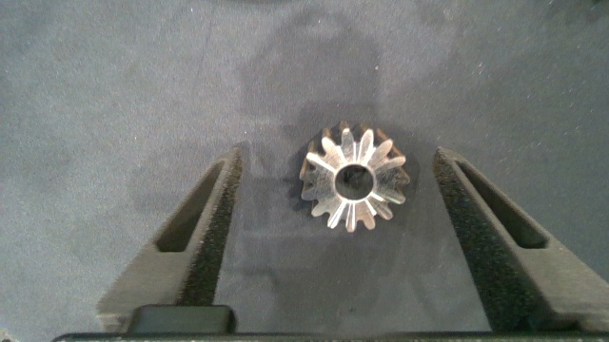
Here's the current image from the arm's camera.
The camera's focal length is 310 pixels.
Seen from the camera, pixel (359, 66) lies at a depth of 12.8 centimetres.
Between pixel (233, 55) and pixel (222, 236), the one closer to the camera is pixel (222, 236).
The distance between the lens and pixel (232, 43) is 12.9 centimetres.
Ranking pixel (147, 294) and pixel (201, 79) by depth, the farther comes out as pixel (201, 79).
